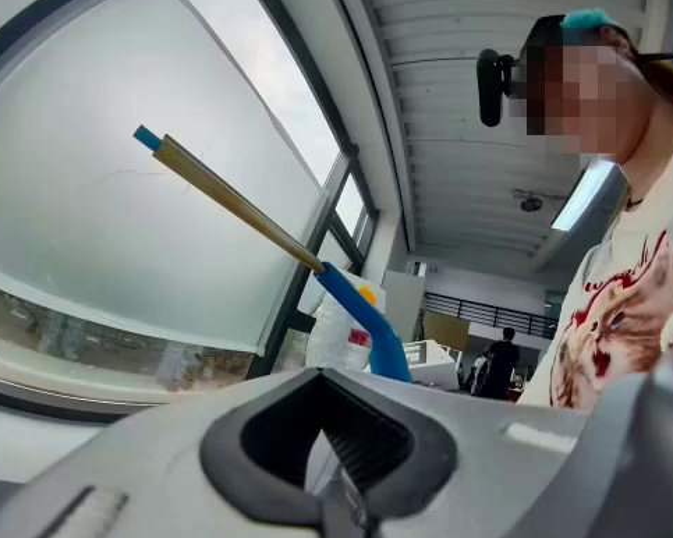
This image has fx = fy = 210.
(1) How far do you reckon the spot at (407, 187) is from the spot at (199, 356) (metres)?
Solution: About 2.34 m.
(2) How far do you reckon the spot at (484, 252) is from the spot at (378, 324) (metres)?
Solution: About 3.45 m.
(3) How far do you reckon the spot at (135, 382) is from the spot at (436, 261) (metres)?
Solution: About 3.61 m.
(4) Depth to the spot at (436, 261), please. Use metres.
Solution: That's 3.14 m.
(5) Compared with the spot at (378, 324), is the spot at (407, 187) farther from the camera? True or false?
Solution: true
